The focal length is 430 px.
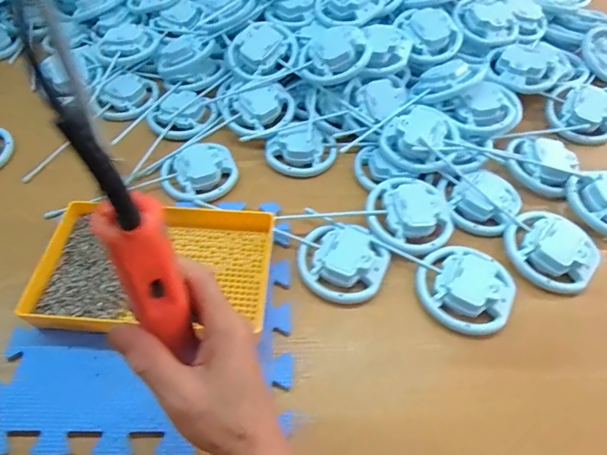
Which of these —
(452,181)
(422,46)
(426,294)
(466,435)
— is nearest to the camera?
(466,435)

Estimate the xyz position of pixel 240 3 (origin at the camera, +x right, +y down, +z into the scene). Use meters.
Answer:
(-0.103, -0.364, 0.689)

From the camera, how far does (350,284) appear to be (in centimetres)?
48.3

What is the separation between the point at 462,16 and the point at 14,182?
719 mm

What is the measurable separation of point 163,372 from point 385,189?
1.228 ft

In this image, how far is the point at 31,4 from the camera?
764 millimetres

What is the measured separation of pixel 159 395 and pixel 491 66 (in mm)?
675

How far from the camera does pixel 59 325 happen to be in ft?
1.359

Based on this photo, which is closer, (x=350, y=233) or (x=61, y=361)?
(x=61, y=361)

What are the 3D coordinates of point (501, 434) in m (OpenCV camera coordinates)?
(0.185, 0.193, 0.416)

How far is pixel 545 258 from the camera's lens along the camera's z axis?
50.3 centimetres

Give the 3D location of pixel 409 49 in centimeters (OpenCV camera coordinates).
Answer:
(15.5, -26.2, 63.5)

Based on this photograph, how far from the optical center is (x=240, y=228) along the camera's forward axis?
1.669ft

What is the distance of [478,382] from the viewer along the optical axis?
0.446 meters

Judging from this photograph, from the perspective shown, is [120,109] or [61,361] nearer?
[61,361]

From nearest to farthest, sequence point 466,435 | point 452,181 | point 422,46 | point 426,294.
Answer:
point 466,435 → point 426,294 → point 452,181 → point 422,46

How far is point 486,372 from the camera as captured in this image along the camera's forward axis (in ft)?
1.485

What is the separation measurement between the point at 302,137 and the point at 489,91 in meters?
0.271

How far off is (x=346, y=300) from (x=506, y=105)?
36.5cm

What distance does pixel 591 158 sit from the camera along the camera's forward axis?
64.8cm

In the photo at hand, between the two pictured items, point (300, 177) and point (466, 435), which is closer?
point (466, 435)

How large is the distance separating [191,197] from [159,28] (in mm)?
381

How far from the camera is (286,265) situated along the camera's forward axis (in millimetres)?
503
